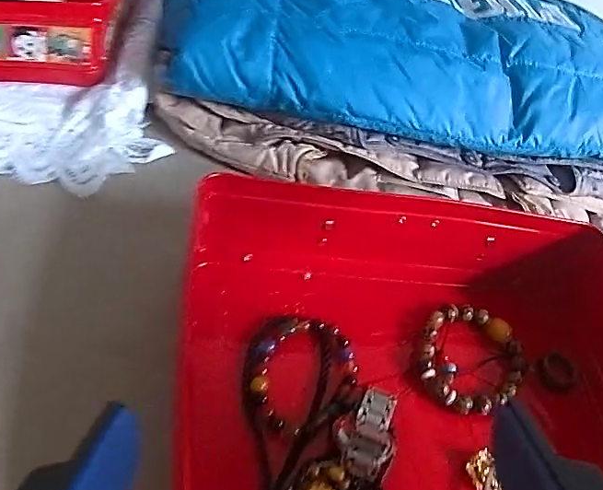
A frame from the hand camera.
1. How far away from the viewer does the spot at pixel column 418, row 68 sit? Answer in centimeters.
37.2
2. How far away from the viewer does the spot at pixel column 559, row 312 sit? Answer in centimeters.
34.4
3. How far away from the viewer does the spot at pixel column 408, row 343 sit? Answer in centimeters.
31.6
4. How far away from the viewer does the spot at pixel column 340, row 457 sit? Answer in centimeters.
24.4
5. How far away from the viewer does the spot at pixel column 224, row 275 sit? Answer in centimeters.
31.8
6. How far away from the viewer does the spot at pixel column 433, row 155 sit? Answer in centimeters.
40.7
